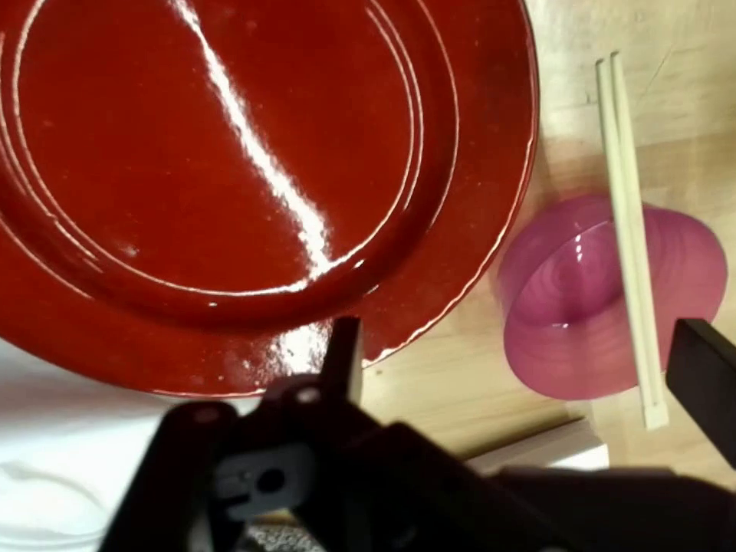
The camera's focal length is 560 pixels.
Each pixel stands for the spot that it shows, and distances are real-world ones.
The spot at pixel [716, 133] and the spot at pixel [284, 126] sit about 22 centimeters from each other.
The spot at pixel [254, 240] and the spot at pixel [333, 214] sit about 4 centimeters from each other.
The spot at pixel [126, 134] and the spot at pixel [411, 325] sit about 15 centimeters from each other.
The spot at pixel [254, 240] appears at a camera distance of 26 centimeters.
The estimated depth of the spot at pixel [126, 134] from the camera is 23 centimeters.
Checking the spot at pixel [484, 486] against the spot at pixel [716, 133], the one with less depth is the spot at pixel [484, 486].
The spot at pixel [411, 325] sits 28 centimeters from the camera.
